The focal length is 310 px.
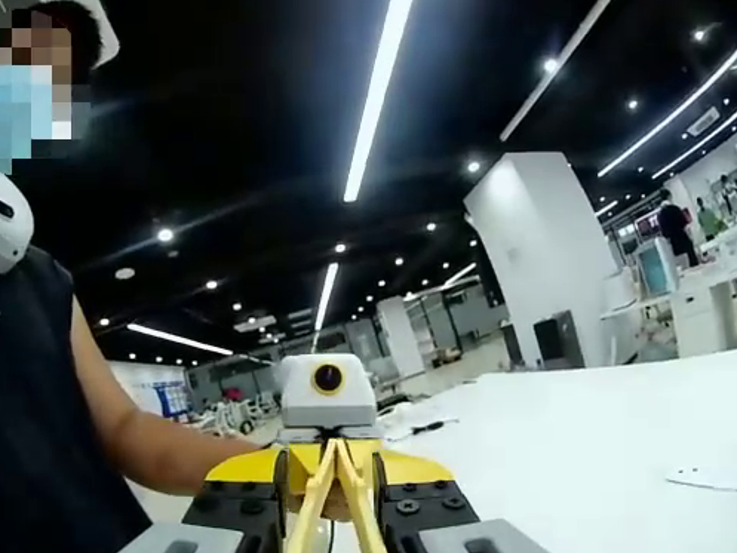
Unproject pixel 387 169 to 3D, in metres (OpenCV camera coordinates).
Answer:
(0.203, -1.040, 2.928)

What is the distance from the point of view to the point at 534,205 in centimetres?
265.6

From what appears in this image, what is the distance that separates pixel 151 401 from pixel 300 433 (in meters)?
6.531

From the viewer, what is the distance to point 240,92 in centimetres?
171.6

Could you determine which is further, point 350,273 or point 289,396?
point 350,273

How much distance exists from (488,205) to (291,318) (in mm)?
3791

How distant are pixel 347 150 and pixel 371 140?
0.592m

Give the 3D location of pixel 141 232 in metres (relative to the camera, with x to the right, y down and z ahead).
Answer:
(-2.180, -0.508, 2.462)

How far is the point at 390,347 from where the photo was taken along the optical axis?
5.442m

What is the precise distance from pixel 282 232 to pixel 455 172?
2076mm

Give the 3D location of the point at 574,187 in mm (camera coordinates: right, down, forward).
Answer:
(2294, -1040, 2829)

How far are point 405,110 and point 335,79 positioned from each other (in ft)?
2.252

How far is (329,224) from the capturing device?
3719 millimetres

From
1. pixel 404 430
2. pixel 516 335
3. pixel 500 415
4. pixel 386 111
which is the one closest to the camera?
pixel 500 415

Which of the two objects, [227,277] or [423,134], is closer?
[423,134]

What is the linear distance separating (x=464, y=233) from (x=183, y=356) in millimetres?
5881

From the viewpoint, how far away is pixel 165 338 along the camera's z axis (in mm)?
4699

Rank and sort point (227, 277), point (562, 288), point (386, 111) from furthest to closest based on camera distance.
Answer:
point (227, 277) > point (562, 288) > point (386, 111)

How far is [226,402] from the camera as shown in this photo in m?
5.262

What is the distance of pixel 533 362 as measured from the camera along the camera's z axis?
3.044 m

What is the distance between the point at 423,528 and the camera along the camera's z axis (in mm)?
55

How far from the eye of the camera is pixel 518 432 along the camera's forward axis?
0.832 m
